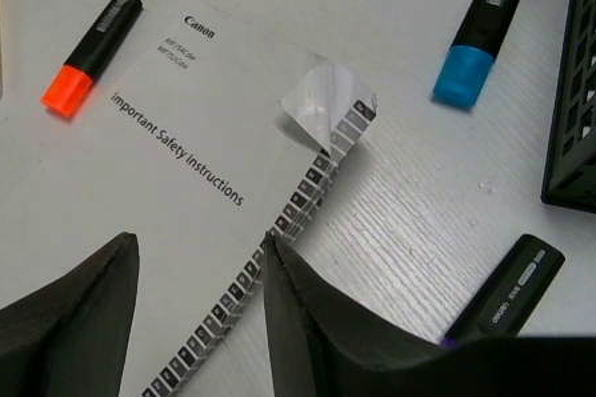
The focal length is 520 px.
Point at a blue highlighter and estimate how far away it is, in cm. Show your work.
Position in the image: (482, 36)
Edge pixels: (461, 24), (501, 42)
Apparent span = sqrt((501 - 461)**2 + (42 - 24)**2) = 44 px
True span ~ 2.6 cm
Distance from the camera = focal length * true span / apparent span = 520 * 2.6 / 44 = 30.7 cm
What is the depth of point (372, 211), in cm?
31.4
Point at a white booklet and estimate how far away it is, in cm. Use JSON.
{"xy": [183, 141], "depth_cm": 34.5}
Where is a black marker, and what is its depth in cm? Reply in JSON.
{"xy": [508, 288], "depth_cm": 27.2}
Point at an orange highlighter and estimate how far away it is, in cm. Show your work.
Position in the image: (91, 55)
Edge pixels: (77, 44), (108, 65)
Apparent span = sqrt((108 - 77)**2 + (65 - 44)**2) = 37 px
True span ~ 2.7 cm
Distance from the camera = focal length * true span / apparent span = 520 * 2.7 / 37 = 37.9 cm
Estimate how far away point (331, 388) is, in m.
0.064
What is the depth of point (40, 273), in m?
0.343
